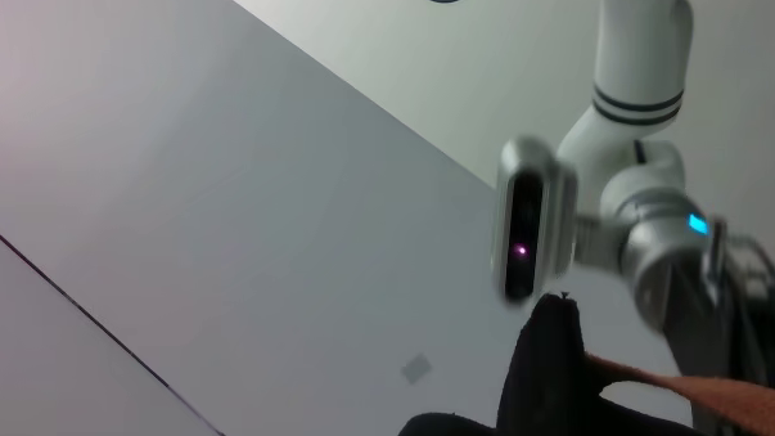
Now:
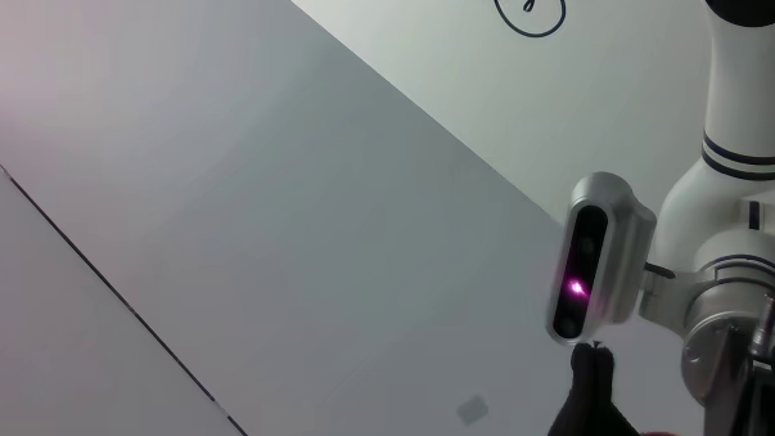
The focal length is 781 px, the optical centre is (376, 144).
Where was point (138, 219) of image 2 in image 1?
[73, 213]
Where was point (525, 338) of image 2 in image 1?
[461, 296]
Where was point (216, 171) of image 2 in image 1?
[148, 159]
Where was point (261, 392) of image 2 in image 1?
[212, 371]
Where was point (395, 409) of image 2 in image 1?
[343, 374]
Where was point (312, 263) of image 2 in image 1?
[252, 241]
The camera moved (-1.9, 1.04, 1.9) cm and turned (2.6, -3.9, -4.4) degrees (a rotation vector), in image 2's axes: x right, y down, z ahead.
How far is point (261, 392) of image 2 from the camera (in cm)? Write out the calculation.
Same point in image 1: (212, 371)
Lens distortion: small
Corrected for the turn = (212, 371) rotated by (-2.6, 3.9, 4.4) degrees = (247, 395)
Parallax in x = 247 - 261 = -14 px
Pixels from centre = 247 - 376 = -129 px
Depth = (focal length * move right - pixels from centre * move ahead) / parallax = (781 * (-1.9) - (-129) * 1.9) / (-14) = (-1483.9 - (-245.1)) / (-14) = -1238.8 / (-14) = 88.5 cm
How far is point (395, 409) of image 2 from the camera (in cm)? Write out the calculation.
Same point in image 1: (343, 374)
Lens distortion: small
Corrected for the turn = (343, 374) rotated by (-2.6, 3.9, 4.4) degrees = (377, 411)
Parallax in x = 377 - 395 = -18 px
Pixels from centre = 377 - 376 = 1 px
Depth = (focal length * move right - pixels from centre * move ahead) / parallax = (781 * (-1.9) - 1 * 1.9) / (-18) = (-1483.9 - 1.9) / (-18) = -1485.8 / (-18) = 82.5 cm
